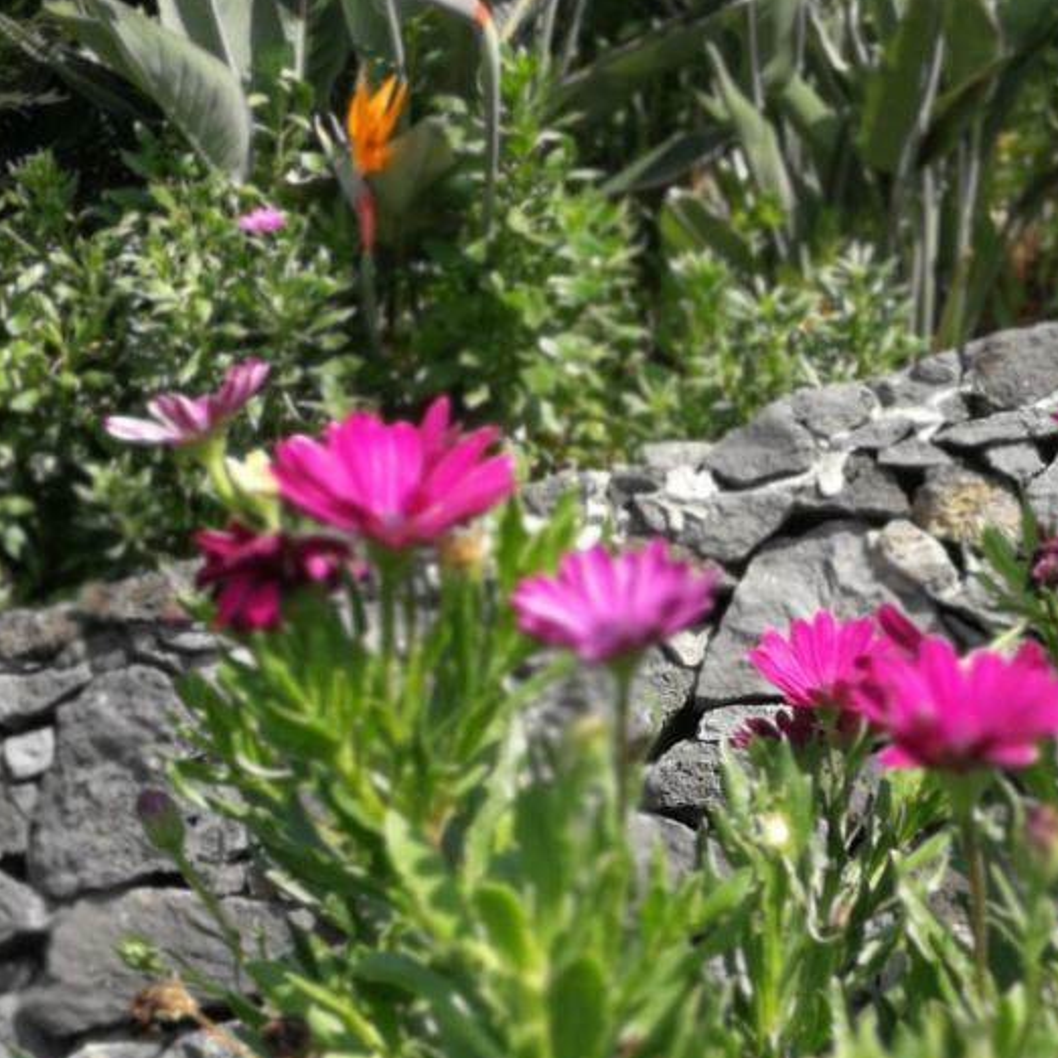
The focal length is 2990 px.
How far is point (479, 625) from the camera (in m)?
0.90
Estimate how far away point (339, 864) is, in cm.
93.9
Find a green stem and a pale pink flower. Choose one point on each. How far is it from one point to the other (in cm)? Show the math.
Green stem: at (975, 892), depth ≈ 89.6 cm
Pale pink flower: at (394, 475), depth ≈ 86.0 cm
Gap in the image plane ≈ 21.0 cm
Depth gap = 89.6 - 86.0 = 3.6 cm
Total distance = √(gap in the image plane² + depth gap²) = √(21.0² + 3.6²) = 21.3 cm
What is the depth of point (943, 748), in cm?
85.2
